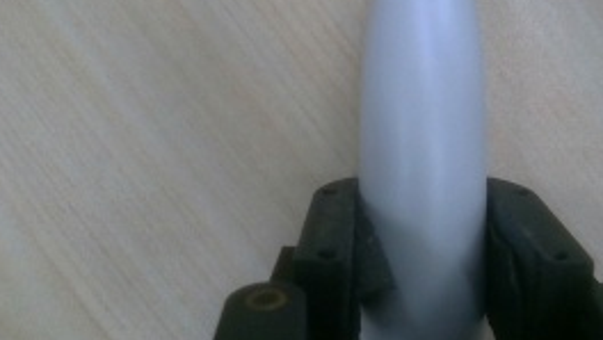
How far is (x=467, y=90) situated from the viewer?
3.17 inches

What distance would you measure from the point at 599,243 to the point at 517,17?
5.4 centimetres

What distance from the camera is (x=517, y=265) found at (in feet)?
0.24

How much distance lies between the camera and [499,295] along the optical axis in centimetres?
7.8

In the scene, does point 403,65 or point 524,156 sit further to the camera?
point 524,156

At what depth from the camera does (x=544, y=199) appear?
105 mm

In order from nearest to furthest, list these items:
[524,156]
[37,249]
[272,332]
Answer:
[272,332] < [524,156] < [37,249]

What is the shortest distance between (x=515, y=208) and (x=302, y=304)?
39mm

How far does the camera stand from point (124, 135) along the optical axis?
0.395ft

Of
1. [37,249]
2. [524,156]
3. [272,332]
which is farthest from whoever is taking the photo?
[37,249]

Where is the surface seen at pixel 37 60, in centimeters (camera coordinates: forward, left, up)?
(12.3, 5.9, 2.5)

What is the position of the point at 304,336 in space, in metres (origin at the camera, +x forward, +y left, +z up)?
(0.062, -0.001, -0.021)

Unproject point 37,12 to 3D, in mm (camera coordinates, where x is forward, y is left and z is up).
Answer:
(122, 58, 35)

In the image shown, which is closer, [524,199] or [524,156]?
[524,199]

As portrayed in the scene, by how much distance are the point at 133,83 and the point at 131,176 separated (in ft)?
0.07

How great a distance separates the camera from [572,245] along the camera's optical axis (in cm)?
6.8

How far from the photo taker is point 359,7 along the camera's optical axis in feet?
0.36

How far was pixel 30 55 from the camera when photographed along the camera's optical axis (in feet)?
0.40

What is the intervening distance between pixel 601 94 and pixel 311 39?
6.5 cm

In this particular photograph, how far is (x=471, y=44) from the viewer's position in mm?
81

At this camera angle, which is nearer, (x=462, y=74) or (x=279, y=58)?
(x=462, y=74)

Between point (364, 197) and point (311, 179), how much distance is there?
2.6 centimetres

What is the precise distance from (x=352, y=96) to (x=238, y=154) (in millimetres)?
29
